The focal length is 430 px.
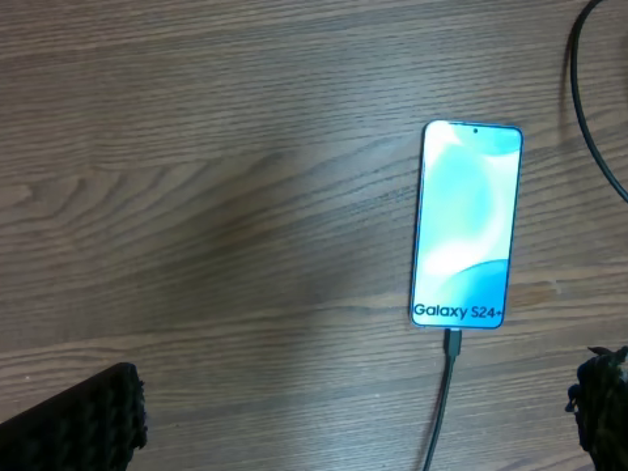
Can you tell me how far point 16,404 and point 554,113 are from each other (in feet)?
1.562

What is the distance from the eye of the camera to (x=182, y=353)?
13.42 inches

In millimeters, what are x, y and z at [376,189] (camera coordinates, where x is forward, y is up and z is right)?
(323, 35, 48)

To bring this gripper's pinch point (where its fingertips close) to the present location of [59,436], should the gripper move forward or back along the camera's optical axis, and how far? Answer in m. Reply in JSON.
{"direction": "back", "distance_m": 0.024}

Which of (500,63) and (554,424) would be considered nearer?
(500,63)

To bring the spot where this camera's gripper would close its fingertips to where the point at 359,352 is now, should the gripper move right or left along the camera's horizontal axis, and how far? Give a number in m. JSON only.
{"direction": "right", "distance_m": 0.030}

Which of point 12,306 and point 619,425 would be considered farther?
point 12,306

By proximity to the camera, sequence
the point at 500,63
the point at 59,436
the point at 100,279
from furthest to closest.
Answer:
1. the point at 100,279
2. the point at 500,63
3. the point at 59,436

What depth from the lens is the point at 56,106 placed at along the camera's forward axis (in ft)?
1.051

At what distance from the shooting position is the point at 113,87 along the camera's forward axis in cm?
31.8

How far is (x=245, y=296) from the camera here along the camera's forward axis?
335 millimetres

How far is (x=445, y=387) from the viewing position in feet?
1.114

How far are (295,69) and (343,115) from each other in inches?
1.90

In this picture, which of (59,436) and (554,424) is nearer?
(59,436)

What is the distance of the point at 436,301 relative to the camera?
32.5 centimetres

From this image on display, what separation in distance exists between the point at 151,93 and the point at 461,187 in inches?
9.40

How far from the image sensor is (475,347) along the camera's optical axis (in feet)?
1.107

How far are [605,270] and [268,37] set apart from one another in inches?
12.65

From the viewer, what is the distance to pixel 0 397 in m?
0.347

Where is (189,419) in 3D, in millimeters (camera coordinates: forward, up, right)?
(348, -147, -99)

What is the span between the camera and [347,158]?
1.054ft

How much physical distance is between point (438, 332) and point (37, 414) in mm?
306

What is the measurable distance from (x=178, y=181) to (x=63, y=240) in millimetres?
97

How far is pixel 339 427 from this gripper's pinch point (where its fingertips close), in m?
0.282

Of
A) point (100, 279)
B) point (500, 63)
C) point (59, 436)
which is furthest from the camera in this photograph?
point (100, 279)

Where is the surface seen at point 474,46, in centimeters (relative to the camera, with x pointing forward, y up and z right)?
(30.9, 14.2, 12.0)

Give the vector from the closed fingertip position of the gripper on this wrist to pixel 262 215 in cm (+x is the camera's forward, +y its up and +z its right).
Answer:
(23.2, 4.9, -4.5)
